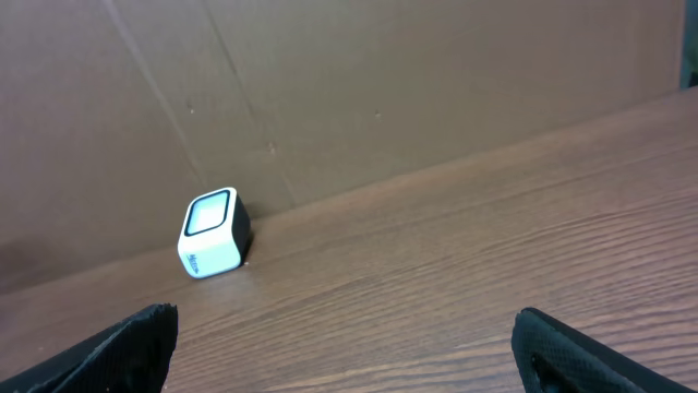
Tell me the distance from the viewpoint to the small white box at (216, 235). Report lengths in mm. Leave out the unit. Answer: 511
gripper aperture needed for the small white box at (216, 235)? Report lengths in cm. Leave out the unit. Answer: 11.2
